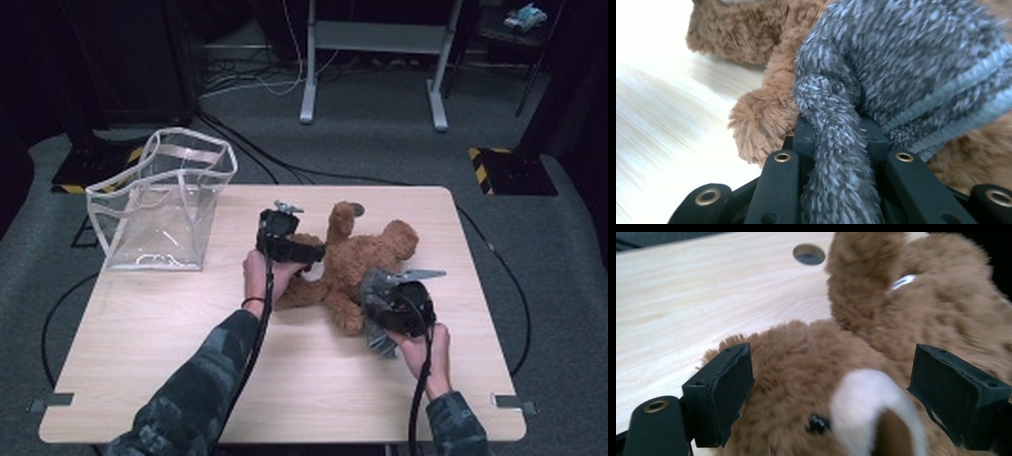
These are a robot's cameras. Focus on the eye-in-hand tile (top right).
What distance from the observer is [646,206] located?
0.569ft

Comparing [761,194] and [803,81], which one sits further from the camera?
[803,81]

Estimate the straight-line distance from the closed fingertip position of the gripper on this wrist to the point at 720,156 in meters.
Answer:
0.123

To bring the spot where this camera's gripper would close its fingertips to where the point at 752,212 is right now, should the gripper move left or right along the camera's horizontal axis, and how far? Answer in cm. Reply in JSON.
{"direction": "left", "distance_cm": 2.4}

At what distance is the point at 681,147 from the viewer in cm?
19.4

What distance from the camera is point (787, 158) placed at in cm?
7.3

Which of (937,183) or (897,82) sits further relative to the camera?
(897,82)

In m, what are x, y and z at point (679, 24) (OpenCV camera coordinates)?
(-0.189, -0.122, 0.283)

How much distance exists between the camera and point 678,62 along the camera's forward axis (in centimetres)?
24.9

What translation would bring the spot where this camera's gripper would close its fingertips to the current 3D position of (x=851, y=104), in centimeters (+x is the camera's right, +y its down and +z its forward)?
(0.8, -1.0, -2.2)

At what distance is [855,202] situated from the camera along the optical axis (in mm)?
60

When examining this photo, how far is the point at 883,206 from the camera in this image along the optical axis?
66 millimetres

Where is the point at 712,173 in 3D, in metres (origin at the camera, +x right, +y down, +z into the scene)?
(-0.089, 0.054, 0.178)

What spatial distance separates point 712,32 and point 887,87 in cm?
17.8

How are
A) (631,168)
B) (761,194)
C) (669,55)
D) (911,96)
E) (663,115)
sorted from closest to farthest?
(761,194) < (911,96) < (631,168) < (663,115) < (669,55)

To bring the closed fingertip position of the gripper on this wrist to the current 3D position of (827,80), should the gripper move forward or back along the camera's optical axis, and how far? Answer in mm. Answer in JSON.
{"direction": "back", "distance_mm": 20}

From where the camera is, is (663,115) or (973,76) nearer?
(973,76)

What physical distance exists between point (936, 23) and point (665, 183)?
9.03 inches

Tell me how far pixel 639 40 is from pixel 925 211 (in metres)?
0.375

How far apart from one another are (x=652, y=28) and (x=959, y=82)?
373 millimetres

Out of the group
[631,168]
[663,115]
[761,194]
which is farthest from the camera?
[663,115]

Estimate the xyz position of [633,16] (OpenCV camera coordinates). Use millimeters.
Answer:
(-276, -146, 309)

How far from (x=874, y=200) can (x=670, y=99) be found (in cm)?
24.3

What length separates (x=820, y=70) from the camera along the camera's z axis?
3.70 inches

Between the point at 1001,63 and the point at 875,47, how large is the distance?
0.043 meters

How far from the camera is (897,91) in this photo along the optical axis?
0.283 ft

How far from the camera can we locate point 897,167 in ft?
0.216
